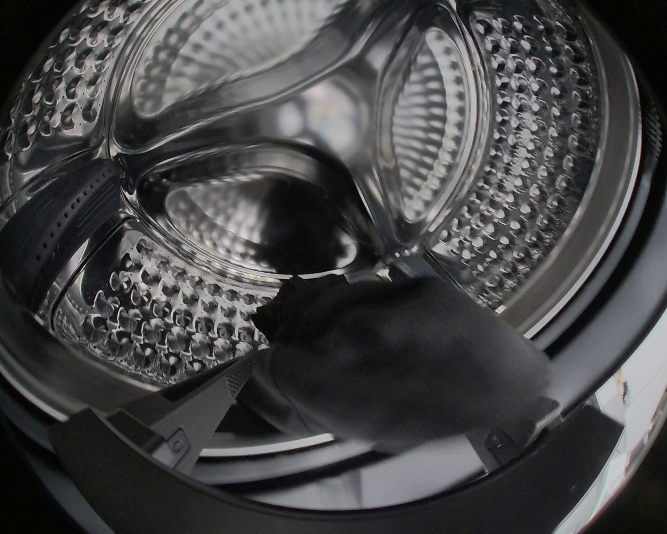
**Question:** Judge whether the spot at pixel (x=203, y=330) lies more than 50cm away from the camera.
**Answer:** no

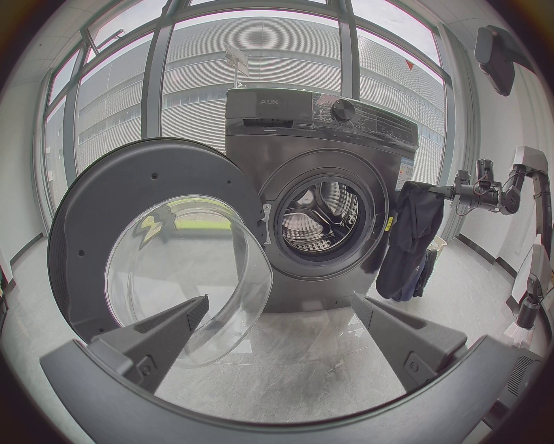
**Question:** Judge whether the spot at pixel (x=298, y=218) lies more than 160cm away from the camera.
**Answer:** no

